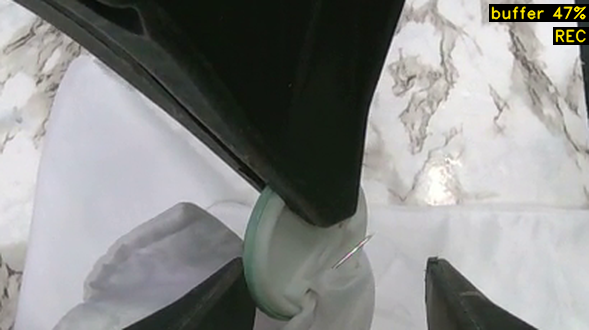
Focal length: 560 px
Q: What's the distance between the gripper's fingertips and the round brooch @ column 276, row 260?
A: 0.025 m
